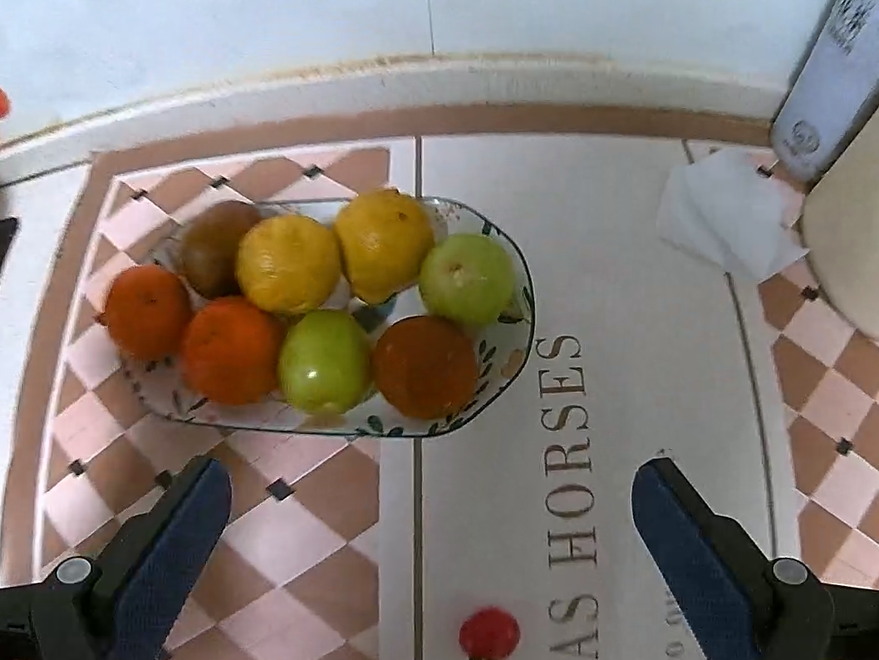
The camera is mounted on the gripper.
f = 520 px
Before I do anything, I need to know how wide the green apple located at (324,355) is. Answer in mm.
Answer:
roughly 48 millimeters
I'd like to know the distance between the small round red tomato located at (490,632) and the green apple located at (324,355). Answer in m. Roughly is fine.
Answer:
Around 0.17 meters, point to point.
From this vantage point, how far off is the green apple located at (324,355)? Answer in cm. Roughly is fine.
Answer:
I'd say 26 centimeters.
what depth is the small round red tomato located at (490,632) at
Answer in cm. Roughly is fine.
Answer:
Depth: 23 centimeters.
